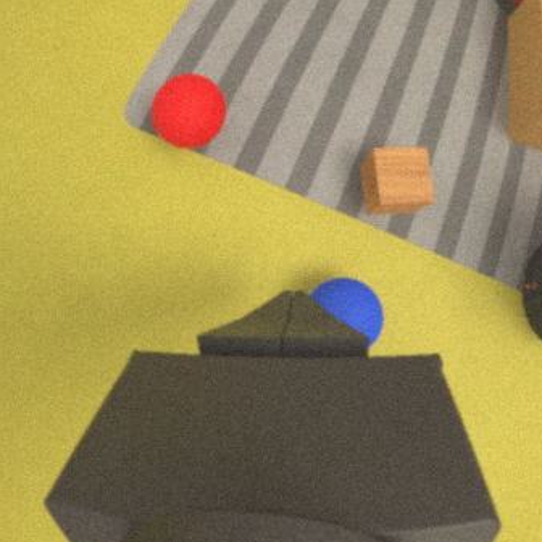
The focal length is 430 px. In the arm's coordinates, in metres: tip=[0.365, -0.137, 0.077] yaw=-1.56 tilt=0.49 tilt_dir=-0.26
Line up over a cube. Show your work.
Cube: at (397, 181)
Going straight down, the gripper lands at: (285, 298)
Error right in the image ≈ 0.054 m
Error up in the image ≈ 0.057 m
Image right, in the arm's axes = (cos(yaw), sin(yaw)) = (cos(-1.56), sin(-1.56)) = (0.011, -1.000)
Image up, in the arm's axes = (-sin(yaw), cos(yaw)) = (1.000, 0.011)
Move = error right × image right + error up × image up = 0.054 × (0.011, -1.000) + 0.057 × (1.000, 0.011) = (0.058, -0.053) m
New position = tip + move = (0.365, -0.137) + (0.058, -0.053) = (0.423, -0.190) m
Distance to move = √(0.058² + (-0.053)²) = 0.079 m
Lined up before moving (within 0.02 m)? 0.079 ≥ 0.02, so no
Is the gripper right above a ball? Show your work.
Ball: at (352, 305)
Going straight down, the gripper lands at: (285, 298)
Error right in the image ≈ 0.027 m
Error up in the image ≈ -0.003 m
Image right, in the arm's axes = (cos(yaw), sin(yaw)) = (cos(-1.56), sin(-1.56)) = (0.011, -1.000)
Image up, in the arm's axes = (-sin(yaw), cos(yaw)) = (1.000, 0.011)
Move = error right × image right + error up × image up = 0.027 × (0.011, -1.000) + (-0.003) × (1.000, 0.011) = (-0.003, -0.027) m
New position = tip + move = (0.365, -0.137) + (-0.003, -0.027) = (0.362, -0.164) m
Distance to move = √((-0.003)² + (-0.027)²) = 0.027 m
Lined up (within 0.02 m)? 0.027 ≥ 0.02, so no
